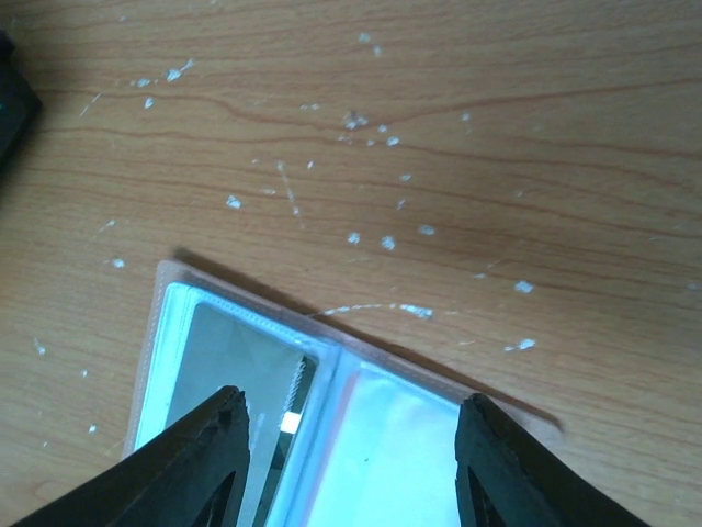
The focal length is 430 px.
1. Relative to my fingertips, how far to the side is the dark card at <235, 368>? (Unit: inches)
left: 1.8
2. how far is the dark card at <235, 368> in front of gripper along the direction its pointing
(Unit: inches) Just the number.
2.1
